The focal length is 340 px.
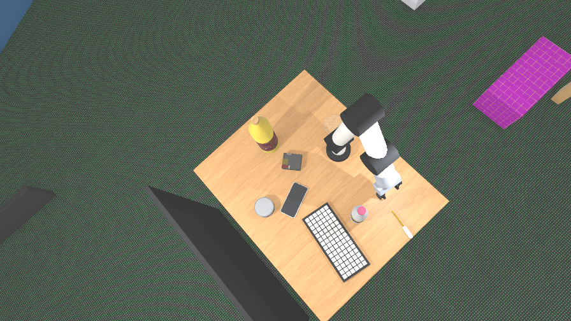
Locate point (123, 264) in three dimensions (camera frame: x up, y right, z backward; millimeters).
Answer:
(-700, -1089, -2289)

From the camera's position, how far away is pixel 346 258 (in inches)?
54.09

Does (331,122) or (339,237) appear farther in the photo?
(331,122)

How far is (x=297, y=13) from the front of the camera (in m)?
2.584

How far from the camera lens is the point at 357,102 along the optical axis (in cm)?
90.1

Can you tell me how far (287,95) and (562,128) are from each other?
1.791m

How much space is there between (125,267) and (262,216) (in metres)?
1.367

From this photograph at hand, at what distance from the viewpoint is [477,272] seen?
6.518ft

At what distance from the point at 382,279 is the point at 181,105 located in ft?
5.979

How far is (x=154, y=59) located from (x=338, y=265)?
2.159 m

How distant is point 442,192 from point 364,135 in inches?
56.18

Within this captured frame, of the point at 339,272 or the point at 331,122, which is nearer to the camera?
the point at 339,272

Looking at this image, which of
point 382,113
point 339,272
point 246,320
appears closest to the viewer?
point 382,113

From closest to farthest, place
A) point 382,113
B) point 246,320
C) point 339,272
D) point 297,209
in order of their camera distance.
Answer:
point 382,113 → point 246,320 → point 339,272 → point 297,209

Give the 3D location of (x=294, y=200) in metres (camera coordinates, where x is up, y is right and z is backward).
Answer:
(-0.172, 0.040, -1.470)

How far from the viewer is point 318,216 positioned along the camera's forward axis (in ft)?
4.704

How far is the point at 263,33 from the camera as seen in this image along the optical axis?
2.583m

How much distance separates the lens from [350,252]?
4.519 feet

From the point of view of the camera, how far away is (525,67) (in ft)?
6.612

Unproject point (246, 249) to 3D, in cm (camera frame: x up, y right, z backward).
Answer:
(-53.5, -23.2, -205.1)

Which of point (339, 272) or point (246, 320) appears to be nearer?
point (246, 320)

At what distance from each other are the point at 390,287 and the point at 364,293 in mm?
155

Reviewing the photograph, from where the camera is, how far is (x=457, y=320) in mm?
1940
